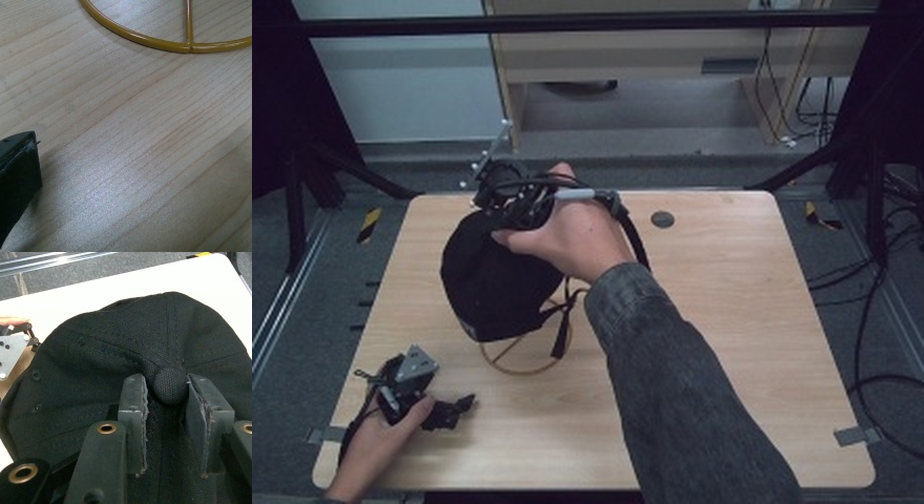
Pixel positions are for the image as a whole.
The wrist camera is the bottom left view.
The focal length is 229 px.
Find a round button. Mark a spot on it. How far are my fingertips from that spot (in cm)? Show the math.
Where the fingertips would meet: at (163, 391), depth ≈ 11.2 cm
Round button: at (170, 385), depth ≈ 9.7 cm
Ahead = object depth - fingertip depth = 9.7 - 11.2 = -1.5 cm
Right of the fingertips ≈ 0.2 cm
Down from the fingertips ≈ -0.3 cm
Total distance = sqrt(ahead^2 + right^2 + down^2) = sqrt((-1.5)^2 + 0.2^2 + (-0.3)^2) = 1.5 cm
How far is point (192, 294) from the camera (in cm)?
45.8
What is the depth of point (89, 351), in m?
0.12
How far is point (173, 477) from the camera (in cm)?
9.5
